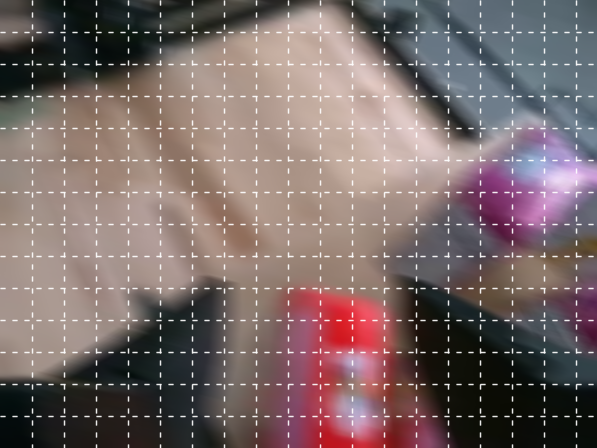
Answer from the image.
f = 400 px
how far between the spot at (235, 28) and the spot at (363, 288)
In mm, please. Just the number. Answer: 474
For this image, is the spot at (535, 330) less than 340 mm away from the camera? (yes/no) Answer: Yes
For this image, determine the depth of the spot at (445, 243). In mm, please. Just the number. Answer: 233
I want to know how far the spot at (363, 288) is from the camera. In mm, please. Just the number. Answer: 297
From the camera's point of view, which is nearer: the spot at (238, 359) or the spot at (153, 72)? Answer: spot at (238, 359)
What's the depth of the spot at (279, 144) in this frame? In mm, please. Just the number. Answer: 522
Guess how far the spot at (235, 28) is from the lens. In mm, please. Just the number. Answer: 597
